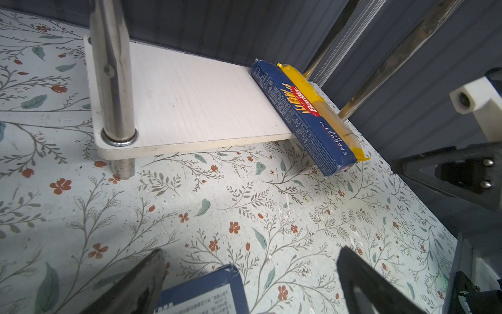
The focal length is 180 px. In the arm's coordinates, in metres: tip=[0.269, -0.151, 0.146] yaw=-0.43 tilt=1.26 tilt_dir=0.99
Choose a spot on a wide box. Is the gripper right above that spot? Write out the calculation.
Wide box: at (206, 296)
Spot straight below the gripper: (217, 283)
Error right in the image ≈ -0.007 m
Error up in the image ≈ -0.008 m
Image right, in the arm's axes = (cos(yaw), sin(yaw)) = (cos(-0.43), sin(-0.43)) = (0.909, -0.417)
Image up, in the arm's axes = (-sin(yaw), cos(yaw)) = (0.417, 0.909)
Move = error right × image right + error up × image up = -0.007 × (0.909, -0.417) + (-0.008) × (0.417, 0.909) = (-0.010, -0.004) m
New position = tip + move = (0.269, -0.151) + (-0.010, -0.004) = (0.259, -0.155) m
Length of the move = √((-0.010)² + (-0.004)²) = 0.011 m
Lined up (within 0.02 m)? 0.011 < 0.02, so yes
